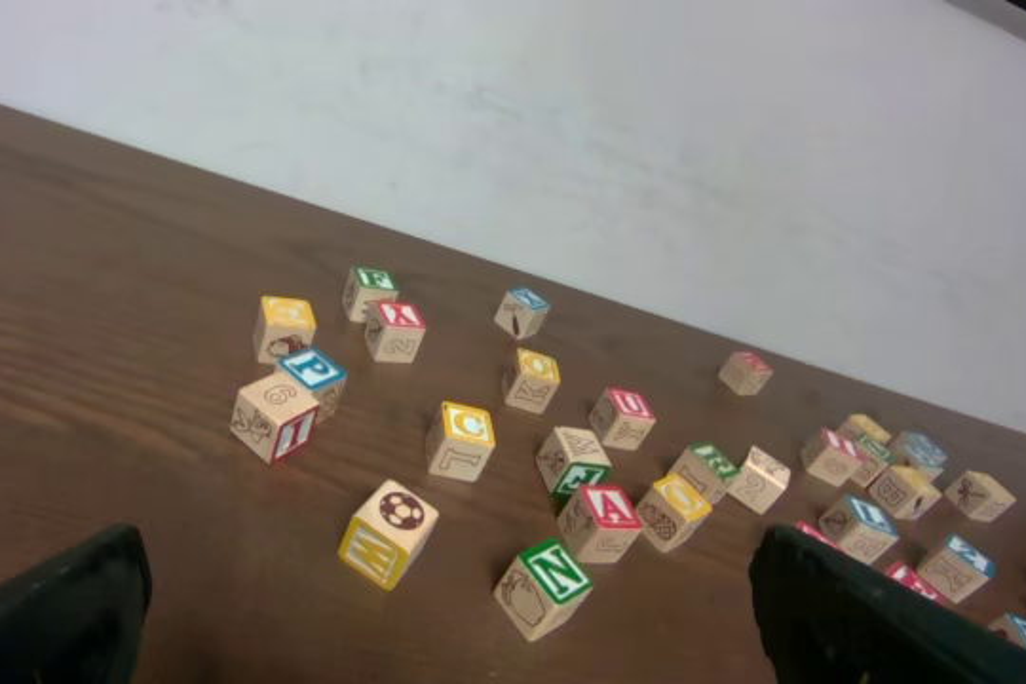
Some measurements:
Can I get the width of the ball-picture block?
a) 0.3 inches b) 0.6 inches c) 1.3 inches
c) 1.3 inches
Work out how far the ball-picture block is from the camera's viewpoint.
a) 10.5 inches b) 31.6 inches c) 18.2 inches d) 54.8 inches
a) 10.5 inches
